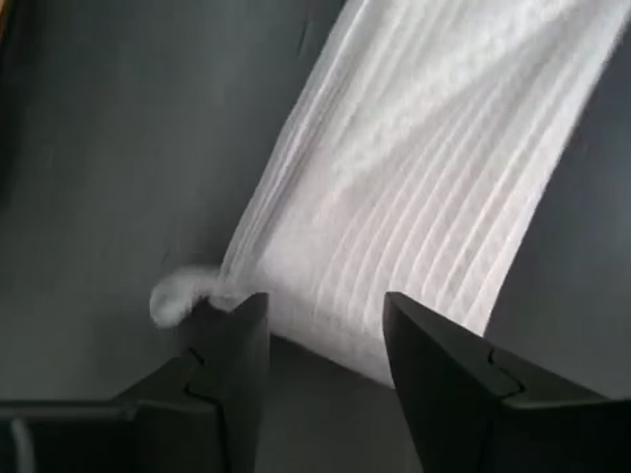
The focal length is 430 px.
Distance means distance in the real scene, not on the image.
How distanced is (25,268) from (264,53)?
12.2 cm

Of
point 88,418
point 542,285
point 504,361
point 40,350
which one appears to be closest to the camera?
point 88,418

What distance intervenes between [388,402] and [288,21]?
6.27 inches

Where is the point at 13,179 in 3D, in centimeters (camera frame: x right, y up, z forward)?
(-11.0, 2.1, 14.8)

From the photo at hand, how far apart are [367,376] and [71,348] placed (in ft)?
0.365

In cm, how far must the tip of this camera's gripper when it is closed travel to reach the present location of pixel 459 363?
4.4

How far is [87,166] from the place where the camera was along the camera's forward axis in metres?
0.154

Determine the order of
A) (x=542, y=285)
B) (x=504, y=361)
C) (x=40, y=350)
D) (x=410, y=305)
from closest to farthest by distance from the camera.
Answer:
(x=504, y=361) < (x=410, y=305) < (x=40, y=350) < (x=542, y=285)

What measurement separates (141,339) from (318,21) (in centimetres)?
14.5

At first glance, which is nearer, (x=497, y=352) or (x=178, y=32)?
(x=497, y=352)

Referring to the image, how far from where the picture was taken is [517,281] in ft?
0.606

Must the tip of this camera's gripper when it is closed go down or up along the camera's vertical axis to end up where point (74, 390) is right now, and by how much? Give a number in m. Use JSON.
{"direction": "down", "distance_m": 0.036}

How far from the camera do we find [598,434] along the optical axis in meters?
0.044

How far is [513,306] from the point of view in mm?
184

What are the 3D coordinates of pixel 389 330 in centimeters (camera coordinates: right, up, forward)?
(1.7, -2.2, 10.1)

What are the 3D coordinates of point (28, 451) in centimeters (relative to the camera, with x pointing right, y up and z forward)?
(-2.4, -1.8, 3.4)

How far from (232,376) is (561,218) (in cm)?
17.8

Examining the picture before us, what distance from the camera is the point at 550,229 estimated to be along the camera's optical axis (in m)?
0.190

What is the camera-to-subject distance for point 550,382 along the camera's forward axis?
0.209 feet

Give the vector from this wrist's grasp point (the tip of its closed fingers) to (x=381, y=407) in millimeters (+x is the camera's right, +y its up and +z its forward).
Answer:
(23, -48, 60)

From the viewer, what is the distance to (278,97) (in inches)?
6.70

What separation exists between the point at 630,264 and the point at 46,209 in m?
0.244

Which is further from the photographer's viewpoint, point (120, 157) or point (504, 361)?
point (120, 157)

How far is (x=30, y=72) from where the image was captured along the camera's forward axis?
152mm

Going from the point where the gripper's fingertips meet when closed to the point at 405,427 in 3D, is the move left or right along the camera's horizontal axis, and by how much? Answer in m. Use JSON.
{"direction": "right", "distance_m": 0.032}

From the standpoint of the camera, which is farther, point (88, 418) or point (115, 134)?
point (115, 134)

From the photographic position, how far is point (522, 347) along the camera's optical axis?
0.600 ft
